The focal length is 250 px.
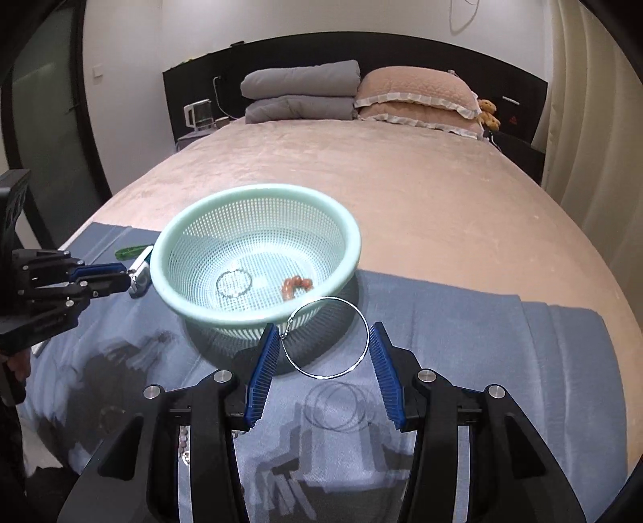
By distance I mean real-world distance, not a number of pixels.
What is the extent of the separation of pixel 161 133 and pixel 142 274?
2.088 meters

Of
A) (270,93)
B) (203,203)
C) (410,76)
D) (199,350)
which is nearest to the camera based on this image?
(199,350)

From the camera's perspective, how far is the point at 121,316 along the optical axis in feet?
0.788

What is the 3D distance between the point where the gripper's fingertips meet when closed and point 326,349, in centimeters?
9.8

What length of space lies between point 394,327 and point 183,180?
24.65 inches

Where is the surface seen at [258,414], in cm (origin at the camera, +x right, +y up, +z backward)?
(-2.1, -4.9, -7.0)

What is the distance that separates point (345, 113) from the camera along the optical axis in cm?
104.3

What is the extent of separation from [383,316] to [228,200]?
228mm

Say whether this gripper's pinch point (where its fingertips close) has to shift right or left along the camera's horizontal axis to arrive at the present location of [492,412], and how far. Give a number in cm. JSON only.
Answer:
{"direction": "right", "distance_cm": 4.9}

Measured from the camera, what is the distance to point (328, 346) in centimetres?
22.1

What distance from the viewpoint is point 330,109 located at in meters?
1.039

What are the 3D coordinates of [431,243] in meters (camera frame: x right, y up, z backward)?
(0.155, 0.033, -0.321)

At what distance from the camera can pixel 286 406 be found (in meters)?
0.179

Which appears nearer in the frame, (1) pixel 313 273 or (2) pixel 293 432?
(2) pixel 293 432

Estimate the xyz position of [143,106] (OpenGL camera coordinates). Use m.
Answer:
(-1.428, 1.285, -1.263)

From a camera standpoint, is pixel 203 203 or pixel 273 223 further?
pixel 273 223

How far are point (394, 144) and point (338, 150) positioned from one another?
20.9 centimetres

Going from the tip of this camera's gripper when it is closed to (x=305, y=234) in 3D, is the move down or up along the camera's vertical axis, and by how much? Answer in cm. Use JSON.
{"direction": "up", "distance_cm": 7.8}

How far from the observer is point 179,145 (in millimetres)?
1378

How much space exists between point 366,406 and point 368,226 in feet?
0.821

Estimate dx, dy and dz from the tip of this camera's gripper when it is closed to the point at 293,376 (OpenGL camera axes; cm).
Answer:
(-2.5, -5.9, -7.1)

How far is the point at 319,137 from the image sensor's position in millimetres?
760

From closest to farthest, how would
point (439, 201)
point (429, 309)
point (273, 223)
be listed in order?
point (429, 309) < point (273, 223) < point (439, 201)

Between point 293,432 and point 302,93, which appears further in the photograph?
point 302,93

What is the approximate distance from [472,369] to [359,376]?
0.110m

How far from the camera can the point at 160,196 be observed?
494 millimetres

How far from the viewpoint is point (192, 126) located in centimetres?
134.5
